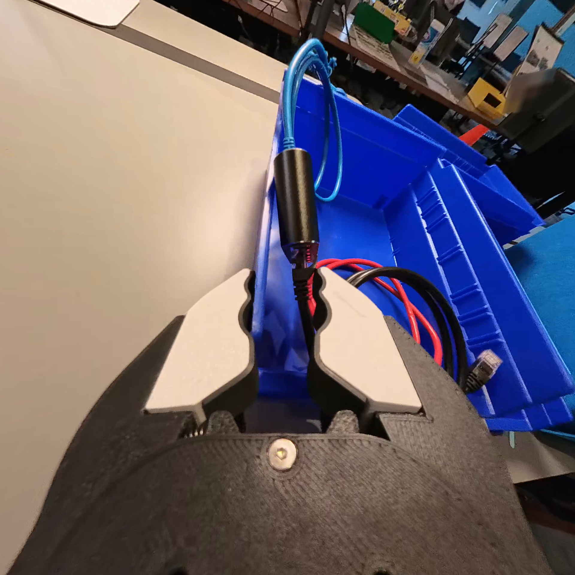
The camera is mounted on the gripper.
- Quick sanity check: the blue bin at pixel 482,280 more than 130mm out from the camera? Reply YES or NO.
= YES
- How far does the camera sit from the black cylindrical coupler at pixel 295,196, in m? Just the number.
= 0.126
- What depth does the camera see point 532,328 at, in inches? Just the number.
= 6.9
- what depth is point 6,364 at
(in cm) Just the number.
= 14.0
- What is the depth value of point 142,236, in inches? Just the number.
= 8.2
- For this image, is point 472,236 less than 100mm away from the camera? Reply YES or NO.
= NO
